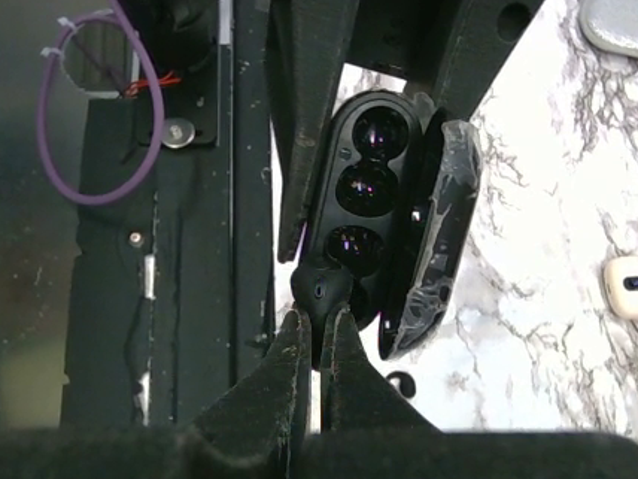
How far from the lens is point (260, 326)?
0.467 metres

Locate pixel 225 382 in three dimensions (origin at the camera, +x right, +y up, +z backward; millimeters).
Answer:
(-71, -109, -449)

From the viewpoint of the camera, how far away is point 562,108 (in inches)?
21.71

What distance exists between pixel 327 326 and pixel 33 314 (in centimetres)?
39.5

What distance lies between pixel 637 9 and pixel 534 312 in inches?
13.50

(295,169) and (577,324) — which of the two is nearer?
(295,169)

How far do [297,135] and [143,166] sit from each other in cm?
29.0

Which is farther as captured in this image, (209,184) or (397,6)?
(209,184)

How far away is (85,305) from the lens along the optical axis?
0.462 metres

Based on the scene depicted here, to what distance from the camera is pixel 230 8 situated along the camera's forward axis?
56.9cm

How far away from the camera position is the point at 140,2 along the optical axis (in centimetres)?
43.4

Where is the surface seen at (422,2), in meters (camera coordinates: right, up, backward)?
(0.031, 0.072, -0.175)

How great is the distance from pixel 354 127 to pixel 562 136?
451mm

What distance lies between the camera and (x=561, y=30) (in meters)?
0.585

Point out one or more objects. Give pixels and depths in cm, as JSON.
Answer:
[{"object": "open lid", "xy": [434, 238], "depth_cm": 14.3}, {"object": "case", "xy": [367, 179], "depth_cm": 15.6}]

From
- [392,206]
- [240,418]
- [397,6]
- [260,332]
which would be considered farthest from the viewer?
[260,332]

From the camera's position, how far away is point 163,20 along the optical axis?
446mm

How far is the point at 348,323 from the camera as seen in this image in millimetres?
130
